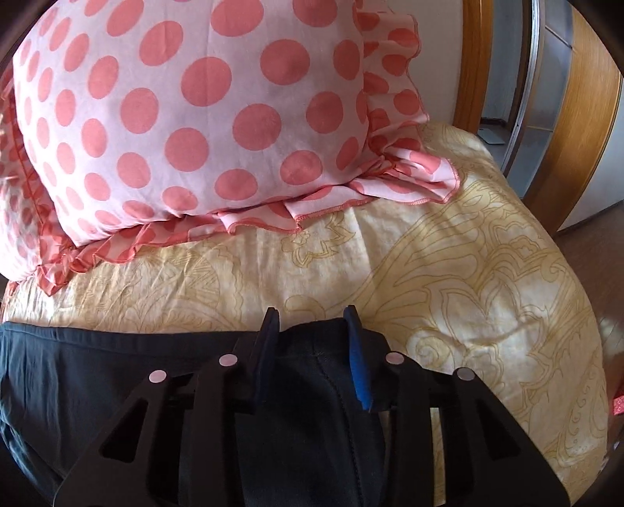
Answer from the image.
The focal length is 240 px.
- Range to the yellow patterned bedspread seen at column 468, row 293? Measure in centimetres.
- Looks like 11.9 centimetres.
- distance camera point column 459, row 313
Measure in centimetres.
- Somewhere near 11.4 centimetres.
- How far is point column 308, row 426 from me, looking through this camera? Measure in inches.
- Roughly 3.6 inches from the viewpoint.
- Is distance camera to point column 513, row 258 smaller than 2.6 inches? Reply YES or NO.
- NO
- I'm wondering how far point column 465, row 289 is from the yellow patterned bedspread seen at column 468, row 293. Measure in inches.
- ~0.1 inches
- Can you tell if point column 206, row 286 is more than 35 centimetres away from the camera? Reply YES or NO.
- NO
